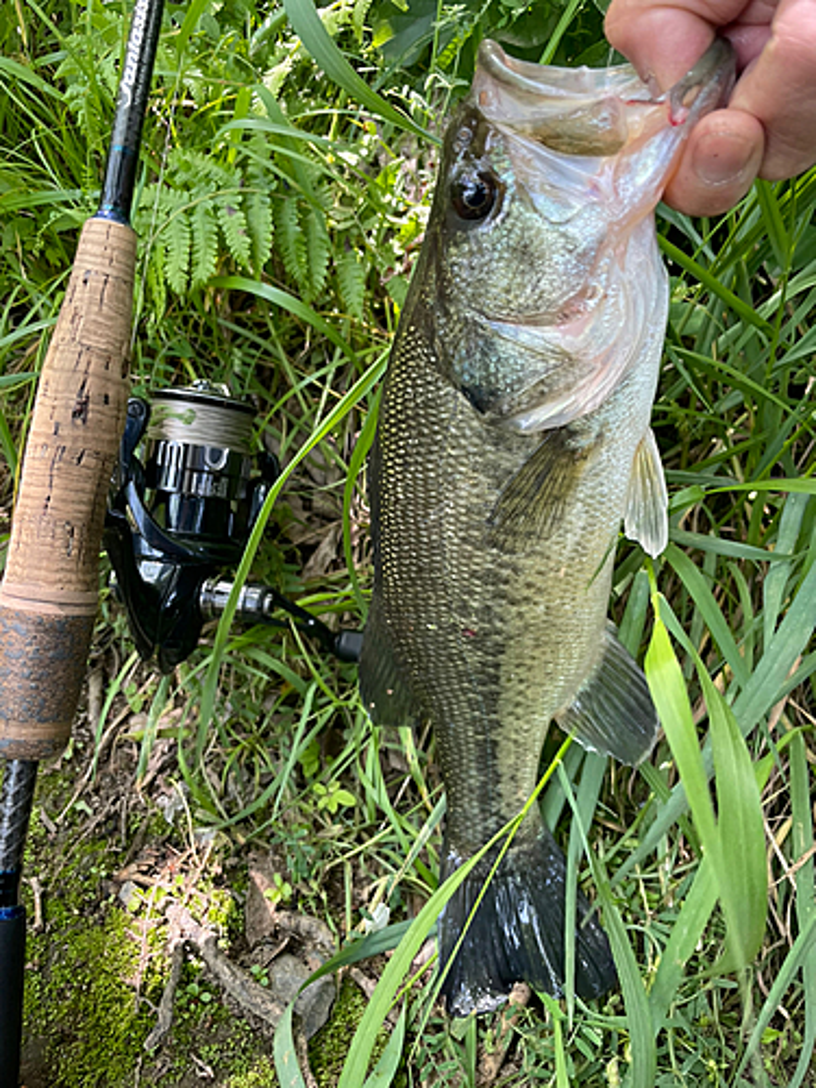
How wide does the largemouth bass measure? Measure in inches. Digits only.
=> 3.6
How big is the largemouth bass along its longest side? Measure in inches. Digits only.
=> 11.8
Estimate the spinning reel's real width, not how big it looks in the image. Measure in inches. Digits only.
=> 2.5
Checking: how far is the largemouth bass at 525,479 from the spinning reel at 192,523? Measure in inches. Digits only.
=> 5.6
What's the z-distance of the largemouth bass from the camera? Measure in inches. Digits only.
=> 11.7
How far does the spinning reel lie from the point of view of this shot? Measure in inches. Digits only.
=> 14.5
